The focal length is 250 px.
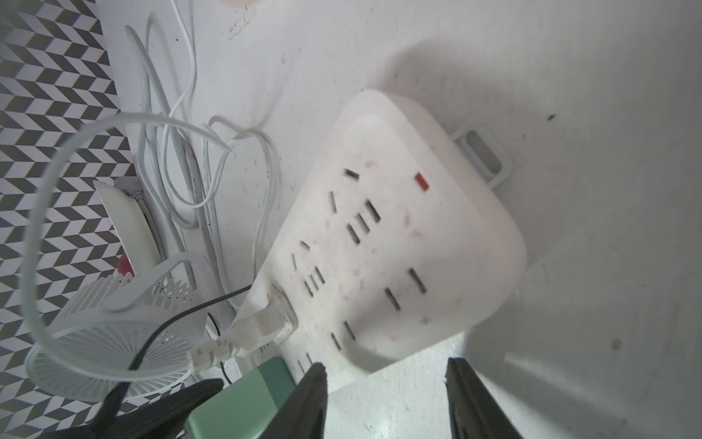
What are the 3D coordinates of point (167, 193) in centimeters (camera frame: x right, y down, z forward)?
(-25.3, -3.8, 32.7)

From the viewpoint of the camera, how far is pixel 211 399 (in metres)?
0.135

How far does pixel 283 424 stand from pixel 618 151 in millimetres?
107

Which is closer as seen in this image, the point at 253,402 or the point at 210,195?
the point at 253,402

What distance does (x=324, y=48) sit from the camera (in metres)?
0.114

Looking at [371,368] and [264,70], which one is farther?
[264,70]

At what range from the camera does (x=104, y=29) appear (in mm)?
394

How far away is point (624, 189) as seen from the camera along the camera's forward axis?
0.062m

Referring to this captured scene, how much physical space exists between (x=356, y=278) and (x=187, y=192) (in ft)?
0.883

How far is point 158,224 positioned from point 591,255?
52.4 cm

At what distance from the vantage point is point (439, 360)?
0.355ft

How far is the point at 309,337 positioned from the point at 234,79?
16.6cm

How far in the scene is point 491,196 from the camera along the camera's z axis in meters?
0.065

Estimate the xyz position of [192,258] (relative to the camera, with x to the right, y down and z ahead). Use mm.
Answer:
(-193, 37, 287)

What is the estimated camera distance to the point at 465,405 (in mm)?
71

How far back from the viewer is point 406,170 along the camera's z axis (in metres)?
0.068

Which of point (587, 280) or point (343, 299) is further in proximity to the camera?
point (343, 299)

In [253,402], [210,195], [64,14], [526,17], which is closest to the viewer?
[526,17]

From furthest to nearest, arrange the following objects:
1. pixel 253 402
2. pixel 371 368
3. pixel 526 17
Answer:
pixel 253 402 > pixel 371 368 > pixel 526 17

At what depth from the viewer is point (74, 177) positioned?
448mm

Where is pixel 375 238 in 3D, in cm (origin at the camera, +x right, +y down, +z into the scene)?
(0.6, 0.4, 8.2)

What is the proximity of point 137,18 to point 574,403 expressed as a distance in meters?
0.463

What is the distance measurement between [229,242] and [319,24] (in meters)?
0.184
